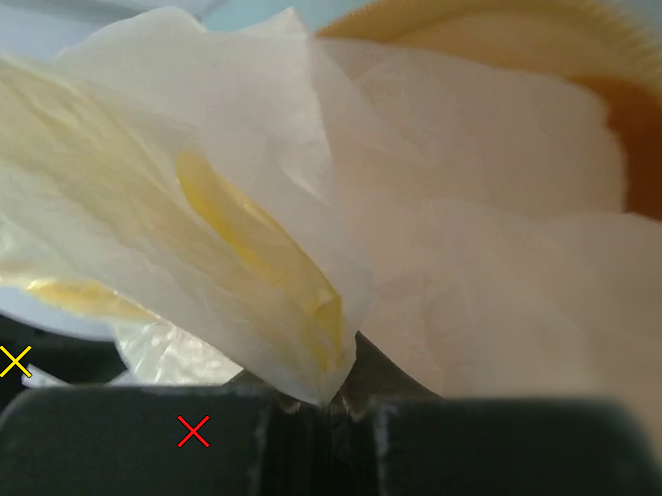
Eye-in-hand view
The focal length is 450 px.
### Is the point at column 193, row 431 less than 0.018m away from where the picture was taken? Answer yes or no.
No

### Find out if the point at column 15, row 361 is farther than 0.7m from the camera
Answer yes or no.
No

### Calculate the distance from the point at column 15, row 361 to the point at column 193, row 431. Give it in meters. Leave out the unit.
0.362

